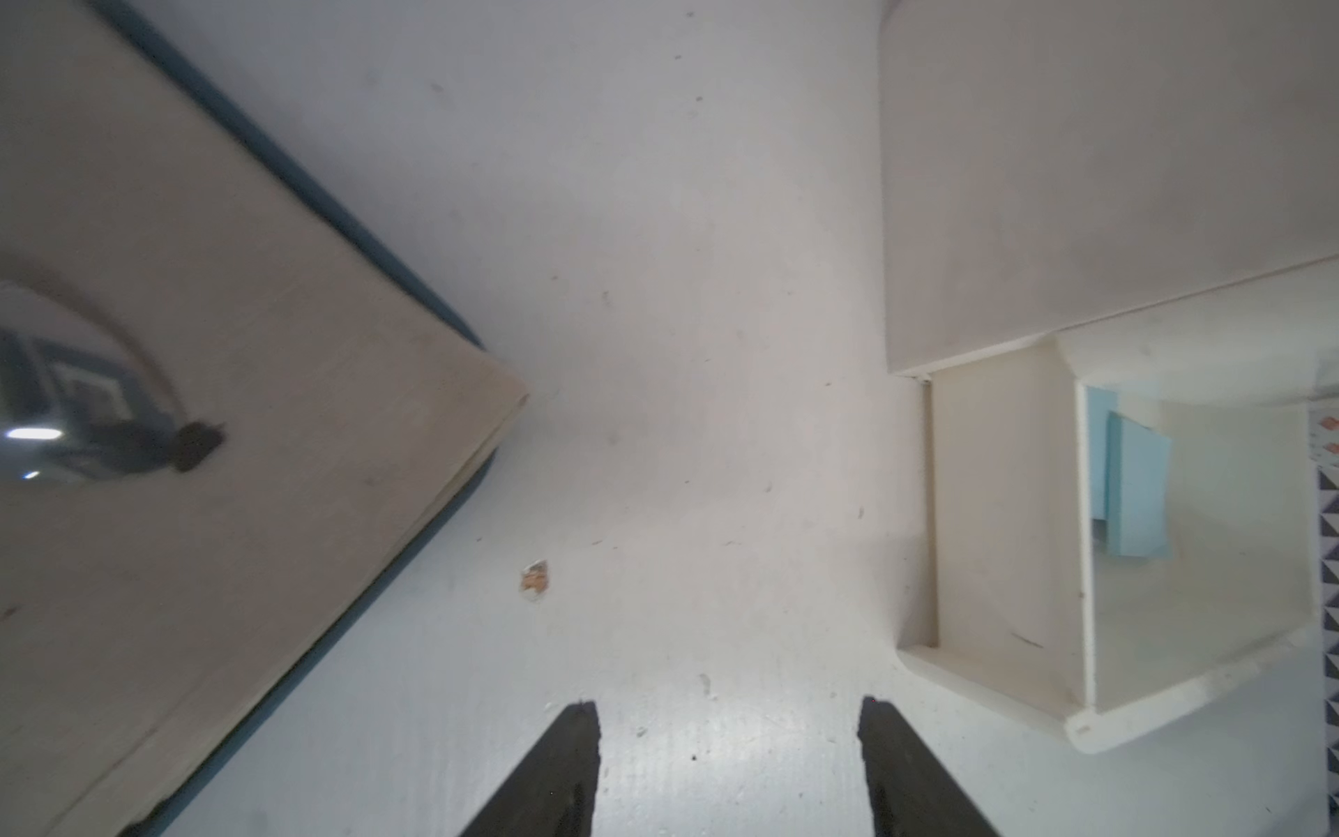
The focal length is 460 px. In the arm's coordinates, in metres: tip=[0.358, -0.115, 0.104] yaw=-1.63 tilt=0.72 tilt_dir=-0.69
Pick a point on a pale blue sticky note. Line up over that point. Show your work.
Pale blue sticky note: at (1137, 446)
Going straight down, the gripper lands at: (604, 617)
Offset right in the picture ~ 0.332 m
Offset up in the picture ~ 0.073 m
Picture right, in the arm's axes = (cos(yaw), sin(yaw)) = (cos(-1.63), sin(-1.63)) = (-0.059, -0.998)
Picture up, in the arm's axes = (-sin(yaw), cos(yaw)) = (0.998, -0.059)
Move = offset right * picture right + offset up * picture up = 0.332 * (-0.059, -0.998) + 0.073 * (0.998, -0.059) = (0.053, -0.336) m
Goal = tip + move = (0.358, -0.115) + (0.053, -0.336) = (0.411, -0.451) m
Length of the move = sqrt(0.053**2 + (-0.336)**2) = 0.340 m
Lined up already (within 0.02 m)? 0.340 >= 0.02, so no
